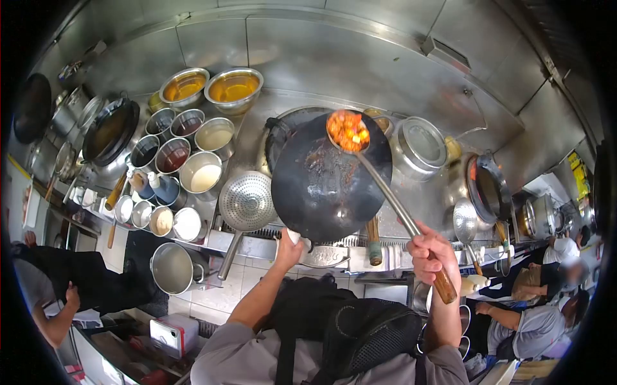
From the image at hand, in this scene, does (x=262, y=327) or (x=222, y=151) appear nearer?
(x=262, y=327)

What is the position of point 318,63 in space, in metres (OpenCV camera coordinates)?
(0.065, -0.829, 1.093)

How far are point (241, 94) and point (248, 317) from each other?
3.212 feet

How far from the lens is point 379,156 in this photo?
670 mm

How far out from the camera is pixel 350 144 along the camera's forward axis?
0.471 meters

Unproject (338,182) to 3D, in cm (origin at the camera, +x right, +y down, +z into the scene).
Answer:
(11.5, -3.1, 74.3)

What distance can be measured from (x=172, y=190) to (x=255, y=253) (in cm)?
40.1

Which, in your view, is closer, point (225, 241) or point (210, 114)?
point (225, 241)

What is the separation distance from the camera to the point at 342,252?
0.727m

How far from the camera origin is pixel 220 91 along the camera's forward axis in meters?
0.854

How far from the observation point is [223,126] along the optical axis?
78.6 centimetres

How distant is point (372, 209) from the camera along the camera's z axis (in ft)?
2.385

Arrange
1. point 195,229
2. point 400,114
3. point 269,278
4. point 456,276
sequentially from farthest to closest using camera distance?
1. point 400,114
2. point 195,229
3. point 269,278
4. point 456,276

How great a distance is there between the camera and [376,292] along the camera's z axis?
1187mm

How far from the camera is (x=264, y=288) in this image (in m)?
0.472

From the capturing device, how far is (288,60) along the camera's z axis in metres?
1.071

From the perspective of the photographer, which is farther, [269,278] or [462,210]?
[462,210]

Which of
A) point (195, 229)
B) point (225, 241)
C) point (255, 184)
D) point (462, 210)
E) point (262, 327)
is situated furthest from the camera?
point (462, 210)

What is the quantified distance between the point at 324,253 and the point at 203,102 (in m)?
0.948

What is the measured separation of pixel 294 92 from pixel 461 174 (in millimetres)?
1156

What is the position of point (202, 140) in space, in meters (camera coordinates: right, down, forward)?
(-0.452, -0.219, 0.744)

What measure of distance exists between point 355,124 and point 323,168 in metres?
0.239

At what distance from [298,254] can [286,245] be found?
0.042m
